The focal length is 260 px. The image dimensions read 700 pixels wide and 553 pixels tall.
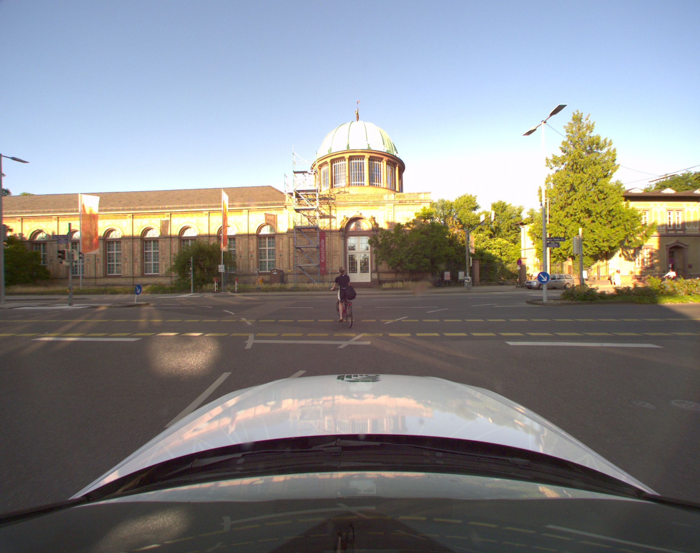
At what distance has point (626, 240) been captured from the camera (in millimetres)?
27315

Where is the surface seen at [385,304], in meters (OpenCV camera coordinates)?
(1.55, 1.49, 13.13)

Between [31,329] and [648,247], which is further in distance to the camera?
[648,247]

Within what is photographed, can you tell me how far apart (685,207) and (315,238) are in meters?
44.4

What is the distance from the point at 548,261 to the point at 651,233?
27.6 ft

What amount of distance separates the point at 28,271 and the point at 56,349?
39.5 m

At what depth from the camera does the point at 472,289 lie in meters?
25.2

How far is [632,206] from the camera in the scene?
2663 cm

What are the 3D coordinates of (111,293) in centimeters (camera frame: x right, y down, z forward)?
(-2409, 178, 2594)

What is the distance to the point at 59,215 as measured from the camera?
32.5 metres

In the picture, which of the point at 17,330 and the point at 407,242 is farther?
the point at 407,242

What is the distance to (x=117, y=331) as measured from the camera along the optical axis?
7.63m

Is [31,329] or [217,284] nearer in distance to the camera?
[31,329]

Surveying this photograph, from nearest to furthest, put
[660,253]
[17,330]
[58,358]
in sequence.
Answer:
[58,358]
[17,330]
[660,253]

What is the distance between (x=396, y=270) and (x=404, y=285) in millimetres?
3980

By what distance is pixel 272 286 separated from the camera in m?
25.7

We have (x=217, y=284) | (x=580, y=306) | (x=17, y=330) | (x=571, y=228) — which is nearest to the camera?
(x=17, y=330)

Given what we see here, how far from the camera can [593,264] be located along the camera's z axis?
33247 mm

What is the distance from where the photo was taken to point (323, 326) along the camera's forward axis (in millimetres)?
7962

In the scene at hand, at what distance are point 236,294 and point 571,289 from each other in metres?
24.1

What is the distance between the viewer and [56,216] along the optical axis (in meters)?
32.8

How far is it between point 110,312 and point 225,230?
1665 centimetres

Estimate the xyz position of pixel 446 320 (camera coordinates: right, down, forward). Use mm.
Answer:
(2922, 1458, 8407)
